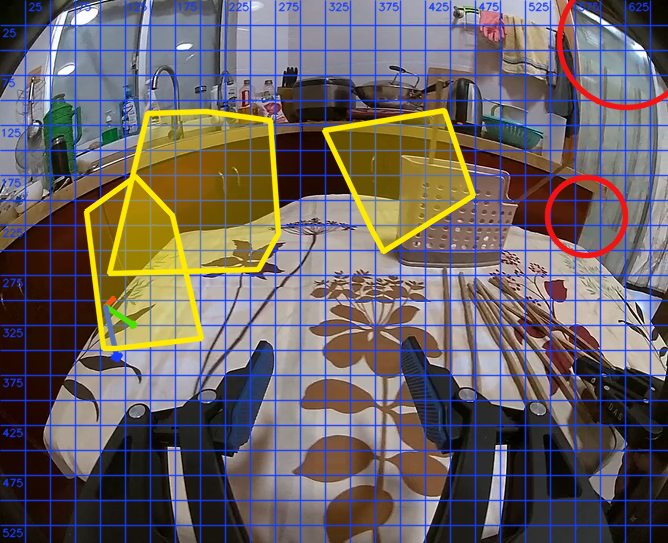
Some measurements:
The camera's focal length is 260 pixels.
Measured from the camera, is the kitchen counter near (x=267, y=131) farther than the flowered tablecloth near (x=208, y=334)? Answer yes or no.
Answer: yes
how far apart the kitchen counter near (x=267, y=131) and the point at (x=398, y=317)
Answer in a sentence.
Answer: From the kitchen counter near (x=267, y=131) to the point at (x=398, y=317) it is 80.5 centimeters.
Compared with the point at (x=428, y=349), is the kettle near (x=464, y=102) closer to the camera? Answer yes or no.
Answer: no
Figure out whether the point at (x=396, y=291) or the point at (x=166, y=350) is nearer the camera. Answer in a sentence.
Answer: From the camera's viewpoint, the closer of the point at (x=166, y=350) and the point at (x=396, y=291) is the point at (x=166, y=350).
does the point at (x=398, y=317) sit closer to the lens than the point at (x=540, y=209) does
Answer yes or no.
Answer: yes
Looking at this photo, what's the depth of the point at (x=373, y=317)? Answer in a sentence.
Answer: The camera's distance to the point at (x=373, y=317) comes out to 27.1 centimeters.
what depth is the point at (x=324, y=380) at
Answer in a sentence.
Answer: The point at (x=324, y=380) sits 20.5 centimeters from the camera.
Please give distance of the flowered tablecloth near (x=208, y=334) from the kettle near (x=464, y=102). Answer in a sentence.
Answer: The vector from the flowered tablecloth near (x=208, y=334) to the kettle near (x=464, y=102) has a length of 98.5 centimeters.
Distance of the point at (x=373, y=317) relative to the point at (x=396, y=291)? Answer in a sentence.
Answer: From the point at (x=396, y=291) to the point at (x=373, y=317) it is 5.5 centimeters.
